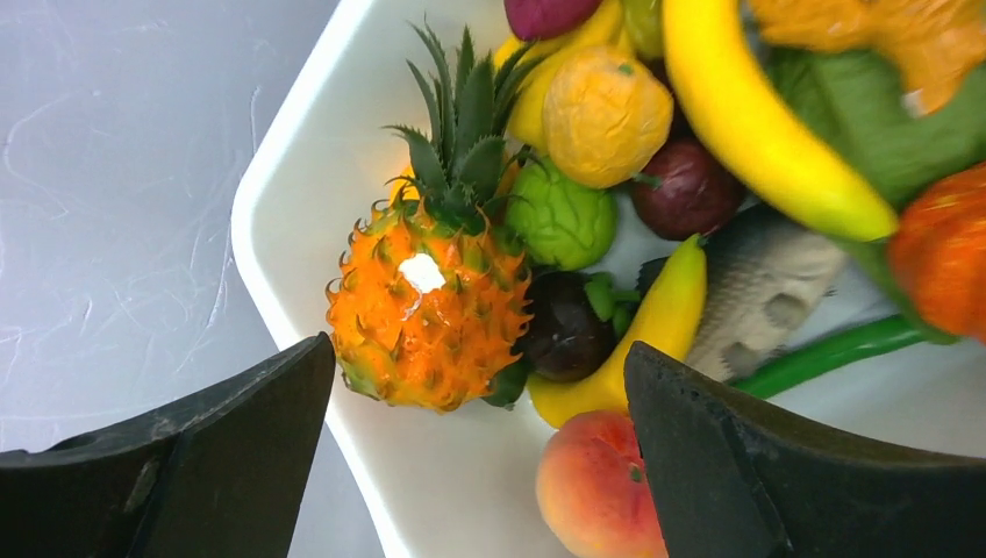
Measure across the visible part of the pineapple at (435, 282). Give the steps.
Real size ≈ 17.2 cm
Edges: (394, 405), (512, 57)
Size in the image = √((512 - 394)² + (405 - 57)²) = 367 px
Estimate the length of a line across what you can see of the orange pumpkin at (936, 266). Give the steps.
Real size ≈ 5.2 cm
Edges: (936, 183), (936, 326)
Size in the image = 326 - 183 = 143 px
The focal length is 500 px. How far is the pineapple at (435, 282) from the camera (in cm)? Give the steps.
Distance = focal length · real size / size in the image = 500 · 17.2 / 367 = 23.4 cm
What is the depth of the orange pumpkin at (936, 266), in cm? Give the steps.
Distance = focal length · real size / size in the image = 500 · 5.2 / 143 = 18.2 cm
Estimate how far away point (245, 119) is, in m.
0.332
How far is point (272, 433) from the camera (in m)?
0.108
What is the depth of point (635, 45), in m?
0.263
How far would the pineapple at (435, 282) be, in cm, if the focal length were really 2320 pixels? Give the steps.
Distance = focal length · real size / size in the image = 2320 · 17.2 / 367 = 108.7 cm
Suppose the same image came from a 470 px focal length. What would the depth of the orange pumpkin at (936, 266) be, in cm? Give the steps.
Distance = focal length · real size / size in the image = 470 · 5.2 / 143 = 17.1 cm
